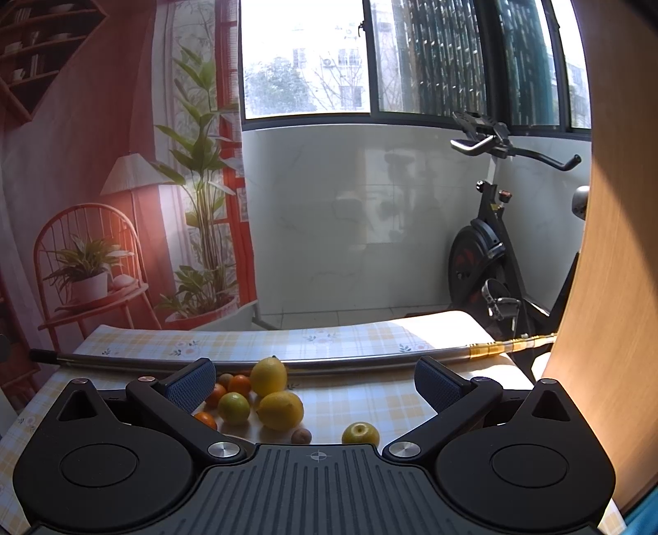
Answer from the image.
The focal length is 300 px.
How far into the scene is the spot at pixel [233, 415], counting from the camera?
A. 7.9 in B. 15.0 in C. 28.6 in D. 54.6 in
B
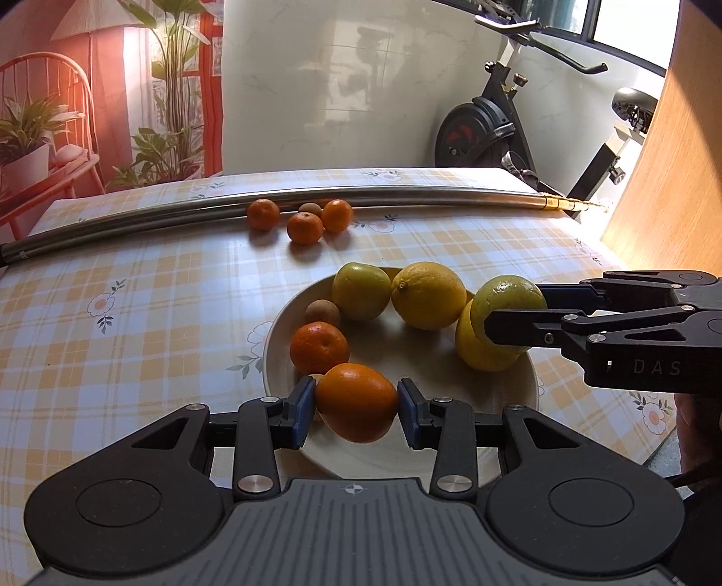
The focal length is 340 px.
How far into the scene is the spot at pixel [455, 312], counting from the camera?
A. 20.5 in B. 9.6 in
B
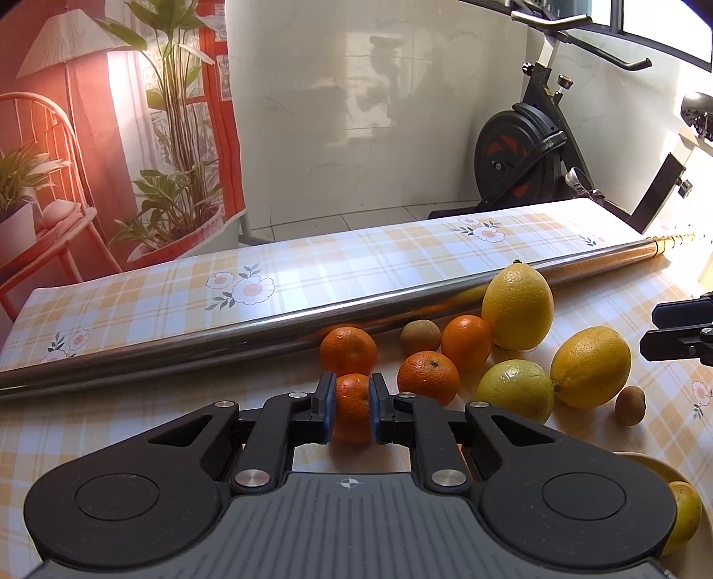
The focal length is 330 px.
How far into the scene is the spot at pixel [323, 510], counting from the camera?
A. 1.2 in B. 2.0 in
B
